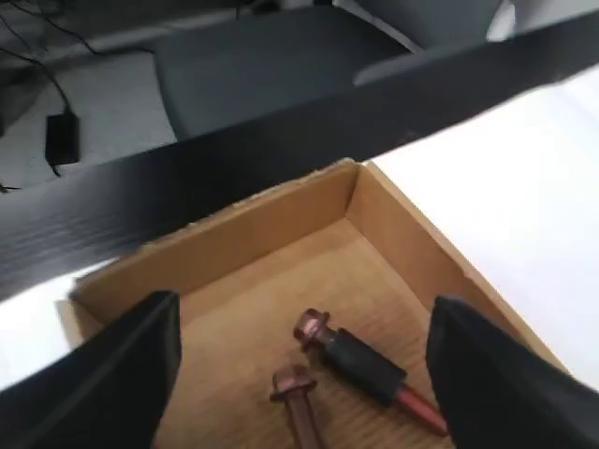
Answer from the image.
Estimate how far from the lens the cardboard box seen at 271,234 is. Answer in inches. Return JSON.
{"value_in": 9.4}
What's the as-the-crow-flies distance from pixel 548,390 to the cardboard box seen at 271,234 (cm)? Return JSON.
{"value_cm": 17.2}
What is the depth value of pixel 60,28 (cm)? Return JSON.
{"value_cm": 153.8}
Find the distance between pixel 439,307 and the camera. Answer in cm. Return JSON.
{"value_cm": 11.2}
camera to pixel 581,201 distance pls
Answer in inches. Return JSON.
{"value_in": 11.2}
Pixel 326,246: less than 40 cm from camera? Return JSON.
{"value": true}
